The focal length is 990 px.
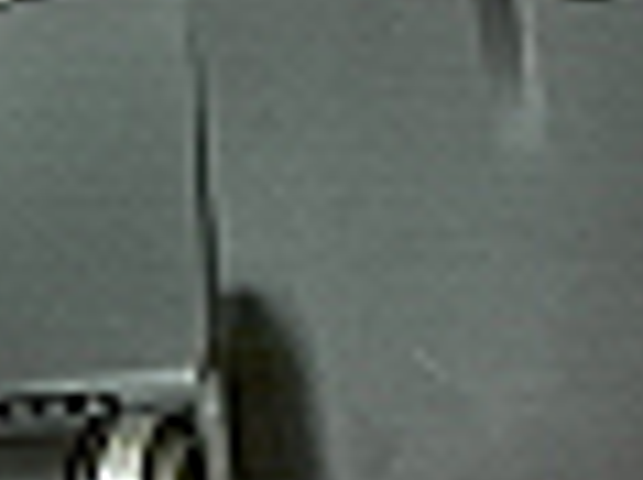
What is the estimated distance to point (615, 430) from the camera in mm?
405

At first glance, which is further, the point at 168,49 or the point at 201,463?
the point at 168,49

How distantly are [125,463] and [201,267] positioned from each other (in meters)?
0.135

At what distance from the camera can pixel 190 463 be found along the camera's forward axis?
37.1cm

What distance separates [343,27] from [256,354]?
15.0 cm

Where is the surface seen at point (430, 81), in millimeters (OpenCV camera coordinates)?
(44, -67, 439)

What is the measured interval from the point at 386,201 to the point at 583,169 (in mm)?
76

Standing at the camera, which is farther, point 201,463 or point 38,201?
point 38,201

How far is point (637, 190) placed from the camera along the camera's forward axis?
1.383ft

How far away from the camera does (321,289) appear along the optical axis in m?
0.424

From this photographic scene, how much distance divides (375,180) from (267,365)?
91 mm

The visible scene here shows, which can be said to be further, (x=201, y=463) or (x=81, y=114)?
(x=81, y=114)

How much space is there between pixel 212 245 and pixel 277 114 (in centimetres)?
6.5

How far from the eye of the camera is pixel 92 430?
363 mm

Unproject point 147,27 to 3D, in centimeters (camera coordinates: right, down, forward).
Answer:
(-9.1, -11.2, 50.9)

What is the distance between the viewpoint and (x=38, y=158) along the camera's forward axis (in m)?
0.511

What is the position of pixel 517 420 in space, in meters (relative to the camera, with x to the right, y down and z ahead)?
(0.073, 0.070, 0.409)

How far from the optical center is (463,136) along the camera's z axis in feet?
1.420

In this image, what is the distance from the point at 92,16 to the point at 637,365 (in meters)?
0.314

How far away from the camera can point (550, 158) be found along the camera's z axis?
427 millimetres

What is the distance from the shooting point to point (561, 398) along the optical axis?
410 millimetres
